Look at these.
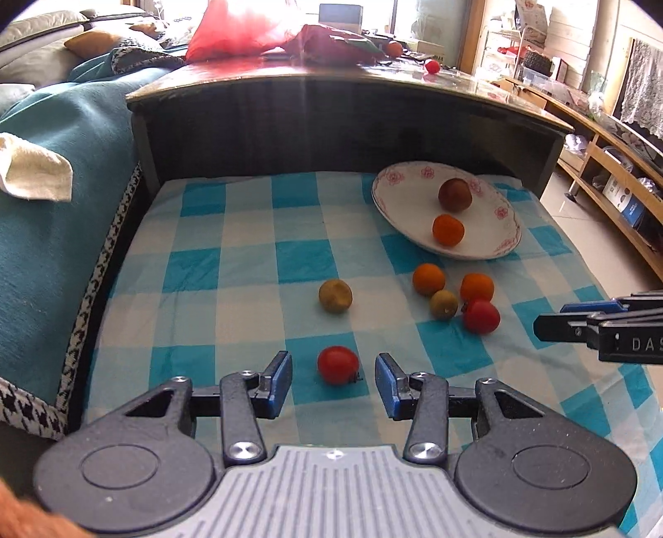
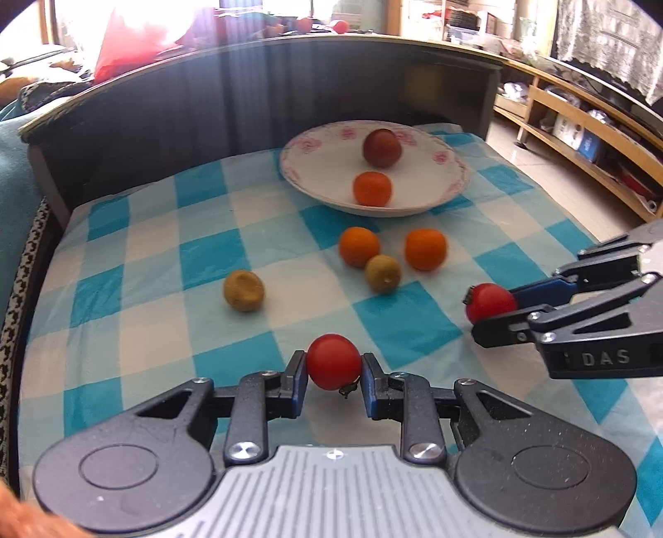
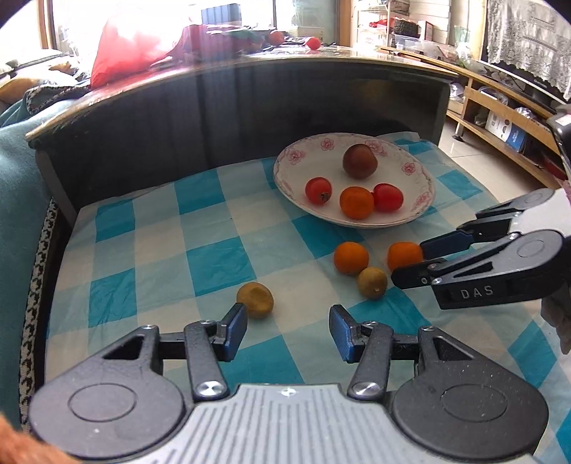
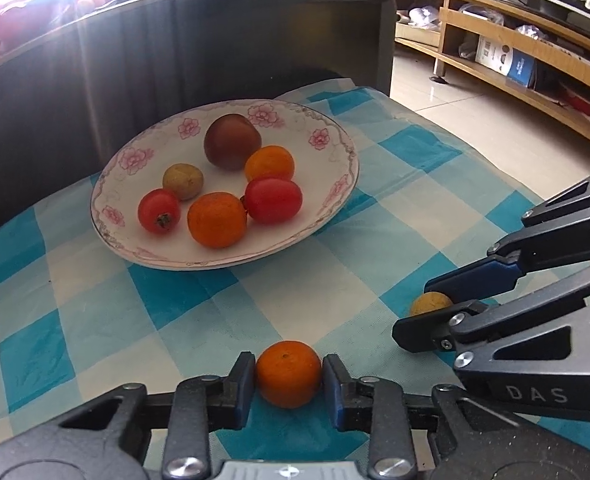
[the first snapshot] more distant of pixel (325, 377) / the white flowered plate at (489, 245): white flowered plate at (489, 245)
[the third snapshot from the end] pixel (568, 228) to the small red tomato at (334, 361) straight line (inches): 11.9
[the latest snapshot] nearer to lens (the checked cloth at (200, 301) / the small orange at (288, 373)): small orange
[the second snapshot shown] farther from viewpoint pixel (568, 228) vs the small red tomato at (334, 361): pixel (568, 228)
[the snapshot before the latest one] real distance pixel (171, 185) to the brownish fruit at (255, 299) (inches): 7.7
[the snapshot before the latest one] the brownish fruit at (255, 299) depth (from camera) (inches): 7.5
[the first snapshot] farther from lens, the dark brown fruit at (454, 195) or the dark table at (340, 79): dark brown fruit
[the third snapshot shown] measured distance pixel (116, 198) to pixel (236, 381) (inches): 10.8
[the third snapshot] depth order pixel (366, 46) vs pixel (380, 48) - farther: pixel (366, 46)
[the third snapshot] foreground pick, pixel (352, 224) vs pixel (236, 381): pixel (236, 381)
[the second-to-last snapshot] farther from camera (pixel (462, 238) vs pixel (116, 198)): pixel (116, 198)
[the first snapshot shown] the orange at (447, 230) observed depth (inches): 11.7
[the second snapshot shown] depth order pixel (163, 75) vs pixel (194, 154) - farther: pixel (194, 154)
